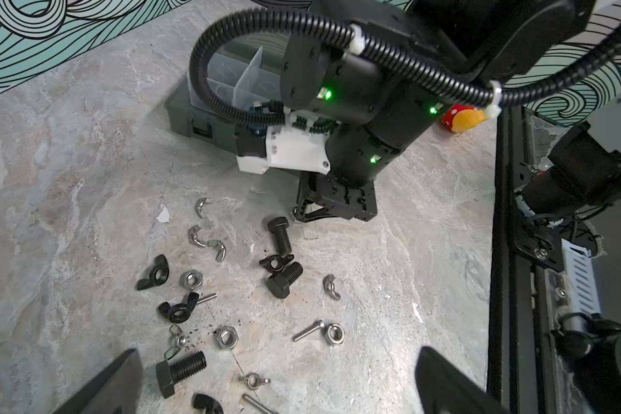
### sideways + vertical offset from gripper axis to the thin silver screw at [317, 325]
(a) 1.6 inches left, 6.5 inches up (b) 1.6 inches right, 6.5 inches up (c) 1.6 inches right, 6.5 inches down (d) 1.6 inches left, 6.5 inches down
c

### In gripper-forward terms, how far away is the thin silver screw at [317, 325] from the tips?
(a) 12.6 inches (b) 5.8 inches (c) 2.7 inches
b

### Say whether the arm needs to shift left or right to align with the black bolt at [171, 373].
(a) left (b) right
a

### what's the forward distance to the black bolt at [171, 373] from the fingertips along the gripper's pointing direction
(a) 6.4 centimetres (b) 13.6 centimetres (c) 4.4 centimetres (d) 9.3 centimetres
d

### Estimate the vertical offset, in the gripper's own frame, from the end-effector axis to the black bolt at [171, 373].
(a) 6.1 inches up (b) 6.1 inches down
b

